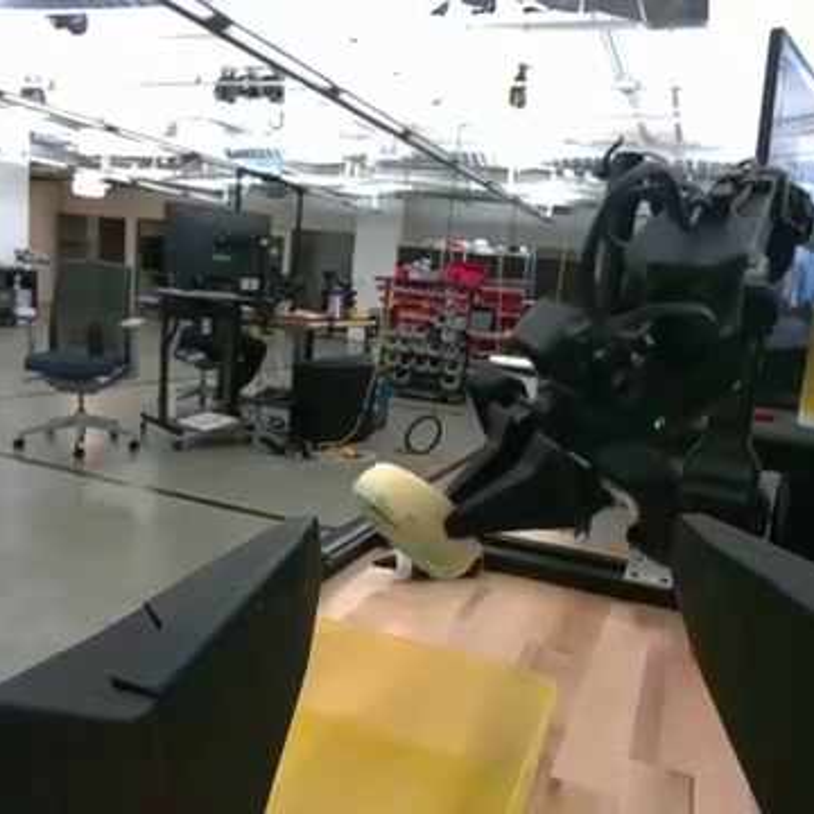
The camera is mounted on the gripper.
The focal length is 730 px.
> Tell me the sideways distance I'd have to cover to line up with the yellow tray at x=421, y=720. Answer in cm. Use signs: + is right.
-2.1
> How far ahead of the fingertips is the yellow tray at x=421, y=720, measured along the gripper's pointing direction? Answer in cm.
29.4
> vertical offset of the yellow tray at x=421, y=720 from the tool axis in the gripper's own frame? Answer in cm. Count down as positive.
30.4
